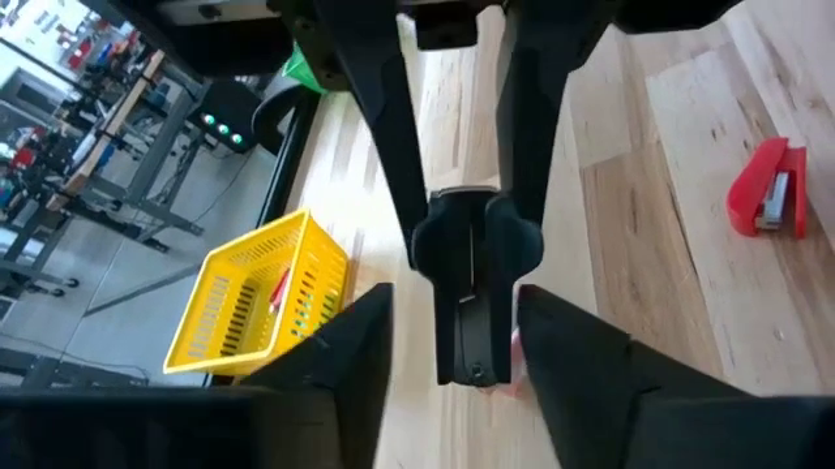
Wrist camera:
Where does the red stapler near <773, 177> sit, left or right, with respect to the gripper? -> right
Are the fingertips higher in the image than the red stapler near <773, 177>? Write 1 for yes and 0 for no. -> 0
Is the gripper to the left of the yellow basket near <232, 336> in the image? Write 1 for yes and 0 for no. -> 0
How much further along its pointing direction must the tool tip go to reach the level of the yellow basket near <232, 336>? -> 0.235 meters
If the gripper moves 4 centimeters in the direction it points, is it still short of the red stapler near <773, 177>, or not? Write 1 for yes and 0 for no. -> 1
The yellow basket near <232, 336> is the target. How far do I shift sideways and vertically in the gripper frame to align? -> left: 0.183 meters / down: 0.160 meters
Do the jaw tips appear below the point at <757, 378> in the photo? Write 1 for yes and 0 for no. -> 0
